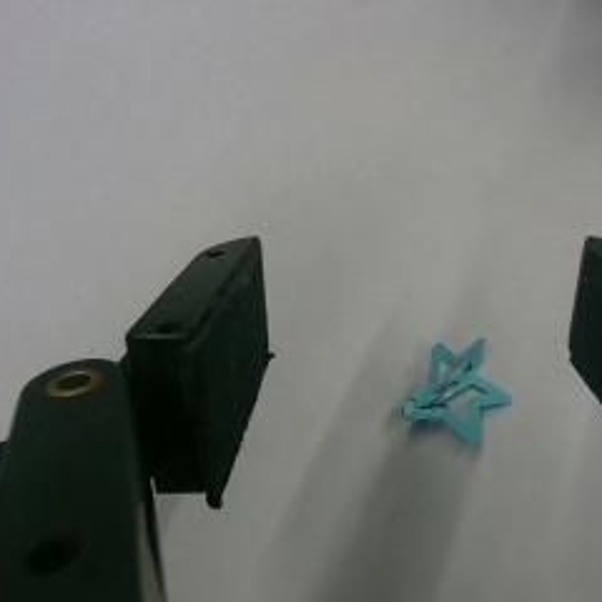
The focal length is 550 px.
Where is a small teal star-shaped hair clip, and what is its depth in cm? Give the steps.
Position in the image: (427, 405)
Edges: (429, 371), (493, 405)
Size in the image = sqrt((493 - 429)^2 + (405 - 371)^2) = 72 px
Actual size ≈ 1.8 cm
Distance = focal length * actual size / size in the image = 550 * 1.8 / 72 = 13.8 cm
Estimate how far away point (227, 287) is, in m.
0.081
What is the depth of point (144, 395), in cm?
7.1
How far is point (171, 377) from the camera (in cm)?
6.9
